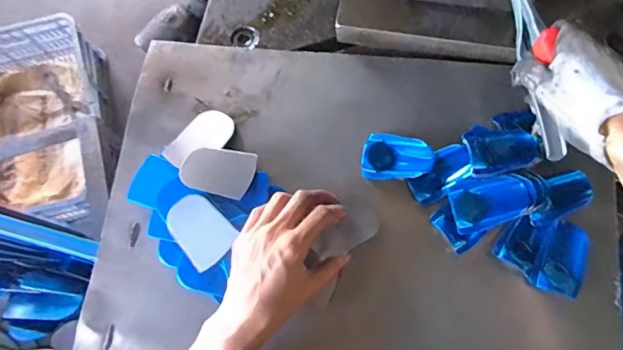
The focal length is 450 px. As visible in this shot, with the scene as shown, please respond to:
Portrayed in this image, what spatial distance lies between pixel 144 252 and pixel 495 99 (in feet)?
1.202

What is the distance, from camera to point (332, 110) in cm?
44.7

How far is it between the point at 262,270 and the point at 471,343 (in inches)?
12.56

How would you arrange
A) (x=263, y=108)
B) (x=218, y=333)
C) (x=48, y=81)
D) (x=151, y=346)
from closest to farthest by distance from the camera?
(x=218, y=333), (x=151, y=346), (x=263, y=108), (x=48, y=81)

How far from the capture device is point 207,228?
416 millimetres

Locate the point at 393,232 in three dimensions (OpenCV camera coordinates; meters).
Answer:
(0.076, 0.053, 0.407)

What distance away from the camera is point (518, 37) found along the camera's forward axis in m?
0.359

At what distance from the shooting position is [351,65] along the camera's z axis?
18.16 inches

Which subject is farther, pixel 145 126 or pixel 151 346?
pixel 145 126

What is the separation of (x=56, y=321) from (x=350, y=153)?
1.226ft

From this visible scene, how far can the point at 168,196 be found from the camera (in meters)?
0.435

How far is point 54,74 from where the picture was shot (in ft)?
5.298

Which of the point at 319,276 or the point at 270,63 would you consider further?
the point at 270,63

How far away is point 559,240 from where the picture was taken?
377 mm

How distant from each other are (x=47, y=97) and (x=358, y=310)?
4.899 feet

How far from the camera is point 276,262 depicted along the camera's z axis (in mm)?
345

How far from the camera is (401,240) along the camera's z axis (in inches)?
15.92

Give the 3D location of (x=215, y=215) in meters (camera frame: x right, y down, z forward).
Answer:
(-0.083, 0.036, 0.418)

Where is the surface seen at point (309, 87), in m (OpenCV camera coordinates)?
(0.000, -0.088, 0.459)

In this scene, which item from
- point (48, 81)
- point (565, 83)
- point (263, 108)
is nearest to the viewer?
point (565, 83)

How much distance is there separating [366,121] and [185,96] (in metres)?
0.189

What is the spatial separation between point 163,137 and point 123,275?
134 millimetres

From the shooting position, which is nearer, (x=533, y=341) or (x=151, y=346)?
(x=151, y=346)
